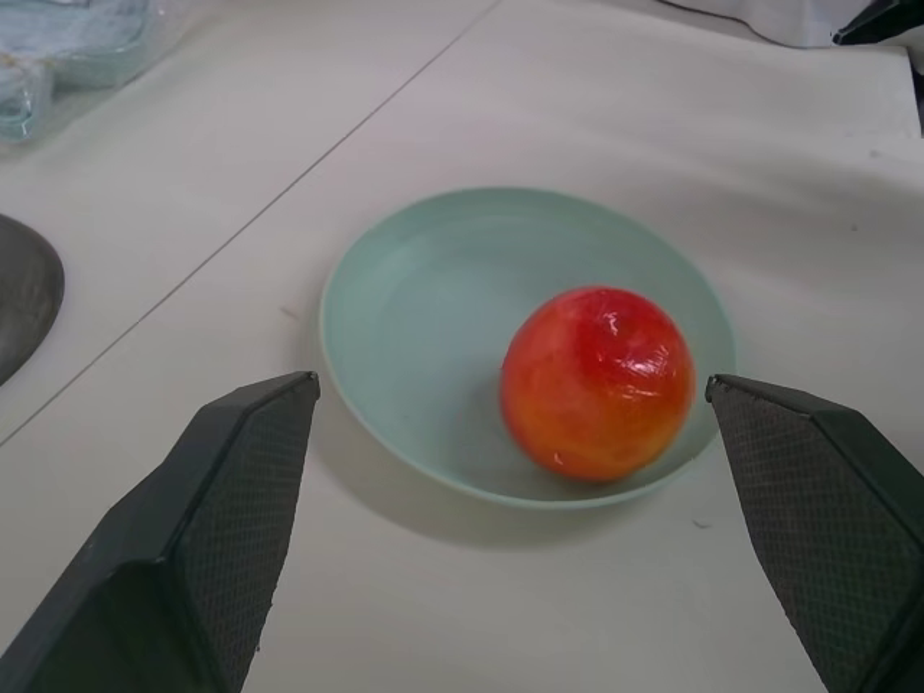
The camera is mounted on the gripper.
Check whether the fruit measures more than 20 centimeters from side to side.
no

